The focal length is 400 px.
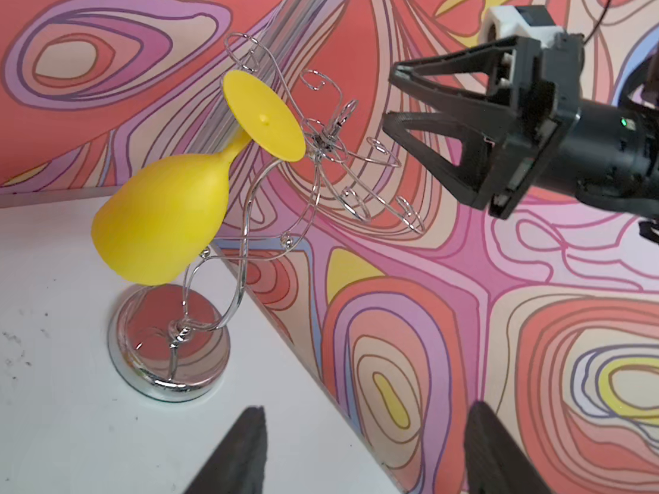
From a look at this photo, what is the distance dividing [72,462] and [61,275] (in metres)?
0.20

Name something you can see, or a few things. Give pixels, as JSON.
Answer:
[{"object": "yellow wine glass", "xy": [164, 216]}, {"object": "chrome wine glass rack", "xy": [174, 348]}]

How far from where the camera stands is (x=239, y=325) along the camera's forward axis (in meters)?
0.63

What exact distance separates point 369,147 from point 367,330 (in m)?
0.28

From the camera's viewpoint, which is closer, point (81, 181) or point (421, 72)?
point (421, 72)

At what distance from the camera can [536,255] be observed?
0.53 m

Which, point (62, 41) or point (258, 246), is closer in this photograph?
point (62, 41)

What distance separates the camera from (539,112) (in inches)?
8.15

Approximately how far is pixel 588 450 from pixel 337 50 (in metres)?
0.65

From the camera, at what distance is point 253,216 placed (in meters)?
0.74

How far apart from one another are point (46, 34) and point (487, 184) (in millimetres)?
472

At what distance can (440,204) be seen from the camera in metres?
0.57

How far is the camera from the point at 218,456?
0.268 ft

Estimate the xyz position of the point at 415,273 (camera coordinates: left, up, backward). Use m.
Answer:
(-0.135, -0.035, -0.610)

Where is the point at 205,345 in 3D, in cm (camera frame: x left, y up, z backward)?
(15.5, -11.4, -54.1)

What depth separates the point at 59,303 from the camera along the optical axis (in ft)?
1.58

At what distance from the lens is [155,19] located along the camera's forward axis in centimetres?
49.5
